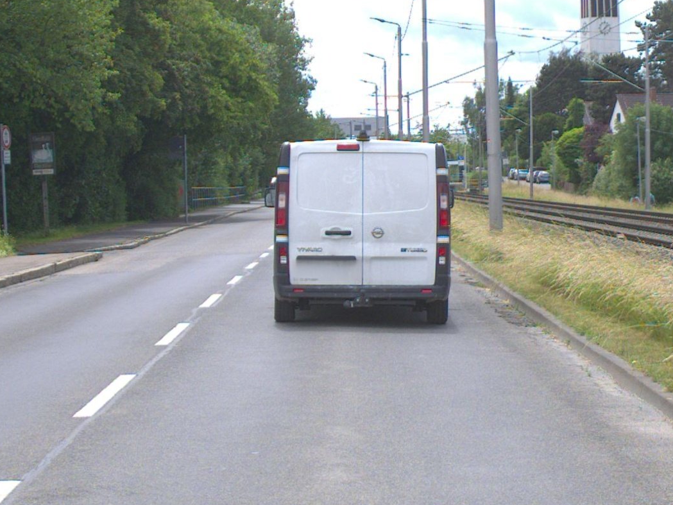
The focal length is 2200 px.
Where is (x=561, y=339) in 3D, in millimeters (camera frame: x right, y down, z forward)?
(2197, 841, 21449)

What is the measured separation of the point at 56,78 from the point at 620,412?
1728 inches

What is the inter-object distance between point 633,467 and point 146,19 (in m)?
56.0

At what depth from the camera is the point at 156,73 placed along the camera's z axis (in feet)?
215

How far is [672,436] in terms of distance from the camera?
13090mm

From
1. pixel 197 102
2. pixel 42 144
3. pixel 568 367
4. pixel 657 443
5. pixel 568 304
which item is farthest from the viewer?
pixel 197 102

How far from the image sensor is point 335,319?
2359 centimetres

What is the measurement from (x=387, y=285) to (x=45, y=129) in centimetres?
4079

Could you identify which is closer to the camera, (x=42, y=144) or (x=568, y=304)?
(x=568, y=304)

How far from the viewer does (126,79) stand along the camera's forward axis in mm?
63692

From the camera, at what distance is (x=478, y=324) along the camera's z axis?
76.7ft

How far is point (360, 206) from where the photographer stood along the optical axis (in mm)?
21913

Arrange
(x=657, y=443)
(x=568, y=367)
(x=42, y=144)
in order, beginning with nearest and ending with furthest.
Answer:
(x=657, y=443) < (x=568, y=367) < (x=42, y=144)

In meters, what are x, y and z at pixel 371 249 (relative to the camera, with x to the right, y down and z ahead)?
(0.35, -0.03, 21.91)

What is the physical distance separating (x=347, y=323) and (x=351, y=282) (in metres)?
1.36

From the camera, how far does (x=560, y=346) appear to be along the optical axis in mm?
20406

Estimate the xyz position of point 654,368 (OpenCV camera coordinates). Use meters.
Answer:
(2.35, 0.85, 16.22)

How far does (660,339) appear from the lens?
18.8m

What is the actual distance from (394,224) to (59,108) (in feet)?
131

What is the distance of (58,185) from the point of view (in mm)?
66873

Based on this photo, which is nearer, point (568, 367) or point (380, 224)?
point (568, 367)

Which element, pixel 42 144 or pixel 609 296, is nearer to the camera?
pixel 609 296

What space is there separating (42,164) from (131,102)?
3796 millimetres
